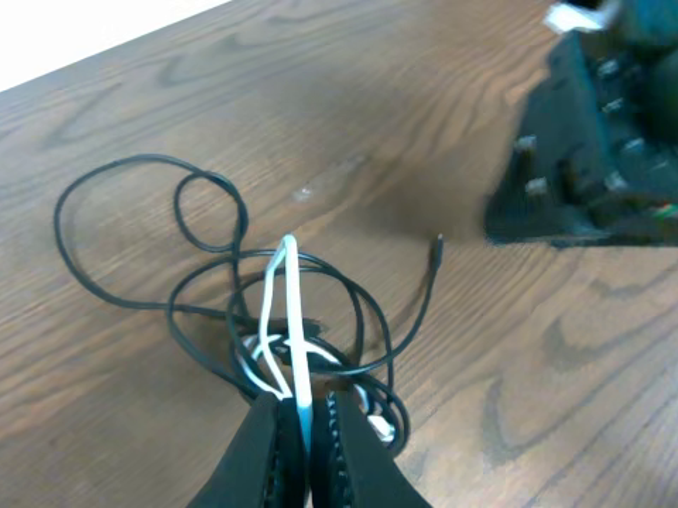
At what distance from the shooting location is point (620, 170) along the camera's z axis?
0.150 metres

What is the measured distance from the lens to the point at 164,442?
0.979 feet

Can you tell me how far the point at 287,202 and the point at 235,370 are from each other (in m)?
0.161

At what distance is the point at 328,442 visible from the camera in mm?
77

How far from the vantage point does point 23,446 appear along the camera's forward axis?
28.6 cm

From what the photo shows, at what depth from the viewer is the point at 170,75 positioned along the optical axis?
0.491 metres

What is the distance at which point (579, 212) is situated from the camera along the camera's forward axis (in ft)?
0.550

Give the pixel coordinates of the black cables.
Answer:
[119,177]

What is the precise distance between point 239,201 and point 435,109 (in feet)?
0.786

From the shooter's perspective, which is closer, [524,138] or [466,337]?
[524,138]

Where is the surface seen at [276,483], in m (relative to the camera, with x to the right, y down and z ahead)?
(-0.009, 0.034, 0.068)

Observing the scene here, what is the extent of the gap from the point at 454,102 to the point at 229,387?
380 mm

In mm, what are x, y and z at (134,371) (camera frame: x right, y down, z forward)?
(-147, 85, 320)

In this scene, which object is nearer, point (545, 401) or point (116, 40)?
point (545, 401)

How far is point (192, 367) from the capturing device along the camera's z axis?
32.7cm

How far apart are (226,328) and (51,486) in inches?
5.91

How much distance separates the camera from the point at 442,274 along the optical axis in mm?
392

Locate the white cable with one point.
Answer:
(293, 304)

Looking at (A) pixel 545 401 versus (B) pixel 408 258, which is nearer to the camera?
(A) pixel 545 401

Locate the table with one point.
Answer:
(20, 369)
